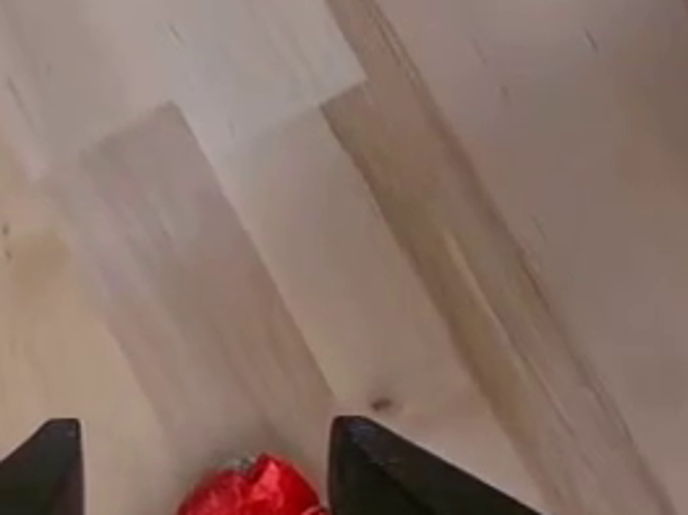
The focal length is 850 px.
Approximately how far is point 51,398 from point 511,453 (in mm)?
119

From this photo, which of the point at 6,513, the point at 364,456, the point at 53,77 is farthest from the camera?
the point at 53,77

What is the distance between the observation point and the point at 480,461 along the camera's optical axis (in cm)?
22.2

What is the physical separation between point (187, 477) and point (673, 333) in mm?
123

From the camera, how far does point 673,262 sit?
0.221 m

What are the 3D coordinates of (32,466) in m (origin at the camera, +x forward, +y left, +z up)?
(0.083, 0.032, -0.022)

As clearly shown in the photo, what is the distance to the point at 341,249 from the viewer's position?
0.717 feet

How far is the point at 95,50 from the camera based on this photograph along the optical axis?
0.701 ft

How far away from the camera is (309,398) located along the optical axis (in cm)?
22.0

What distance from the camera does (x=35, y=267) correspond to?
21.5cm

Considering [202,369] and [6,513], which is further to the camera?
[202,369]

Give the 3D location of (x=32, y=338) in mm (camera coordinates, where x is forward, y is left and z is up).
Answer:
(216, 83, -21)

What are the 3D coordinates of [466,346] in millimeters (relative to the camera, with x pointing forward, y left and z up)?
(221, -29, -22)

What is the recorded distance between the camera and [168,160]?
216 millimetres

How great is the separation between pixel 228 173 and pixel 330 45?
39mm

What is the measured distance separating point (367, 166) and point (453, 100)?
0.025 metres

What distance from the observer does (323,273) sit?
219 mm

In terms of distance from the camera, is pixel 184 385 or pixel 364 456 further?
pixel 184 385

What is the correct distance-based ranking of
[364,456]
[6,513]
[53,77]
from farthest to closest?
[53,77], [364,456], [6,513]

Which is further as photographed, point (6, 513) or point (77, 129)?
point (77, 129)

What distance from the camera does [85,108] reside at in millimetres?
214

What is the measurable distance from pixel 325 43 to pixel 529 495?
0.402 feet

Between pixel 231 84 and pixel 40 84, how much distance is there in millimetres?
50
